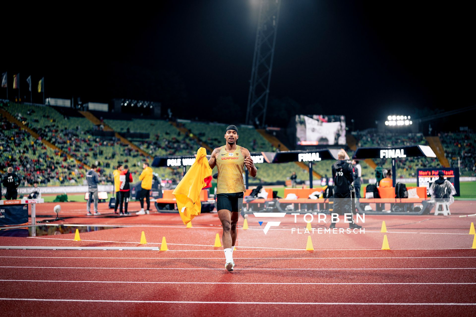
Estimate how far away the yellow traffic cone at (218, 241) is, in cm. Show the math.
Endpoints: (216, 233), (219, 247)
True size ≈ 31.9 cm
Size in pixels = sqrt((219 - 216)^2 + (247 - 233)^2) = 14 px
Focal length ≈ 390 px
Distance = focal length * true size / size in pixels = 390 * 31.9 / 14 = 888.6 cm
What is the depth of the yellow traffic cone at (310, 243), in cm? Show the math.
Endpoints: (309, 235), (309, 250)
True size ≈ 32.4 cm
Size in pixels = 250 - 235 = 15 px
Distance = focal length * true size / size in pixels = 390 * 32.4 / 15 = 842.4 cm
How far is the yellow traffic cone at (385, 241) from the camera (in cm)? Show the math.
Endpoints: (385, 234), (385, 249)
True size ≈ 30.5 cm
Size in pixels = 249 - 234 = 15 px
Distance = focal length * true size / size in pixels = 390 * 30.5 / 15 = 793.0 cm
